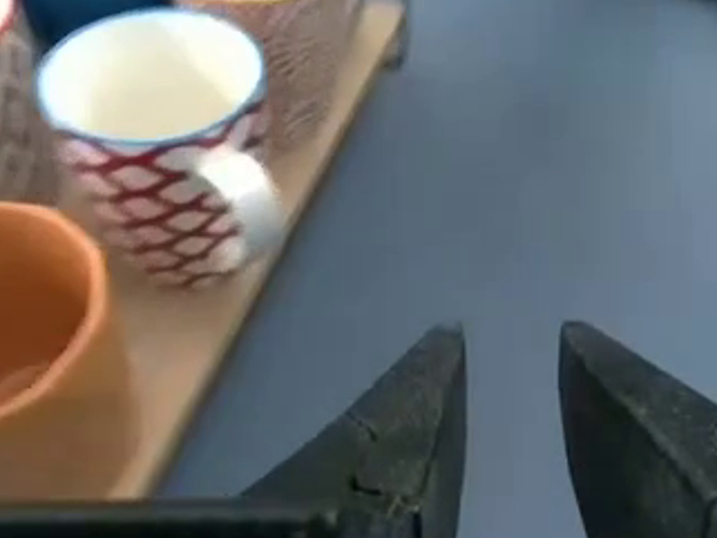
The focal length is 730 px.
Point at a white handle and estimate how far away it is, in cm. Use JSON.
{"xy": [235, 175], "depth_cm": 26.2}
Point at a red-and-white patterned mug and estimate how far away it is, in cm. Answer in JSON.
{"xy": [153, 81], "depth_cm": 27.5}
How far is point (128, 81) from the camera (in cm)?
27.3
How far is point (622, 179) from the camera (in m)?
0.473
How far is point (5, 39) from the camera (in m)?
0.289
